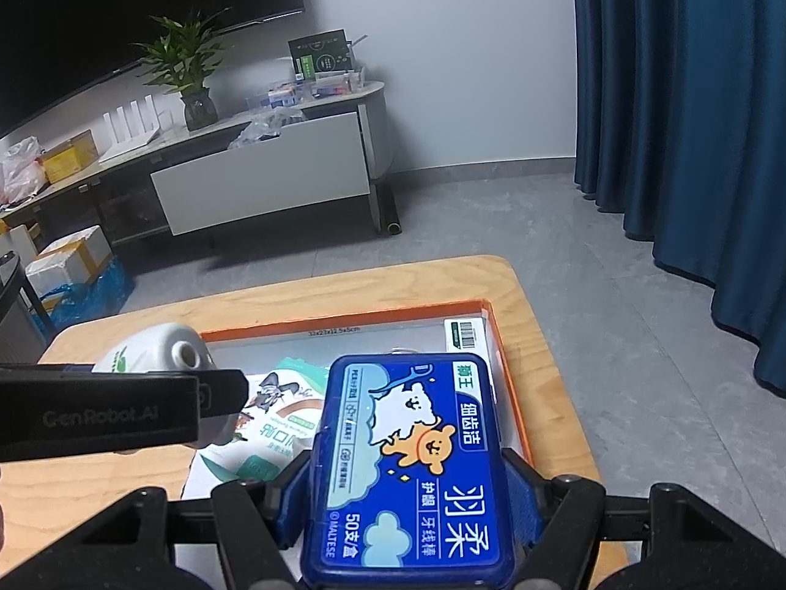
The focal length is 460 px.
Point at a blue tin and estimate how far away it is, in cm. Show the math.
Pixel: (409, 477)
Edges: (313, 467), (504, 470)
Span in pixels = √((504 − 313)² + (470 − 467)²) = 191 px
Actual span ≈ 5.2 cm
Distance = focal length × actual span ÷ span in pixels = 460 × 5.2 ÷ 191 = 12.5 cm
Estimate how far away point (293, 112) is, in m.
1.066
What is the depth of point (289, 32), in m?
1.204
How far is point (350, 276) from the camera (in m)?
0.467
